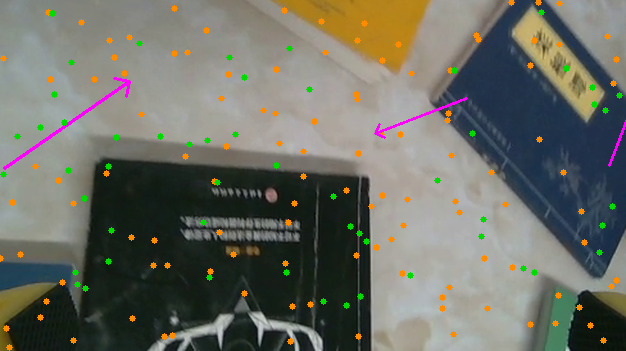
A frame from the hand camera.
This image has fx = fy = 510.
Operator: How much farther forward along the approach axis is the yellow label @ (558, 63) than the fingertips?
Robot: 0.294 m.
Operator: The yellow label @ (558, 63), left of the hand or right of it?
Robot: Right.
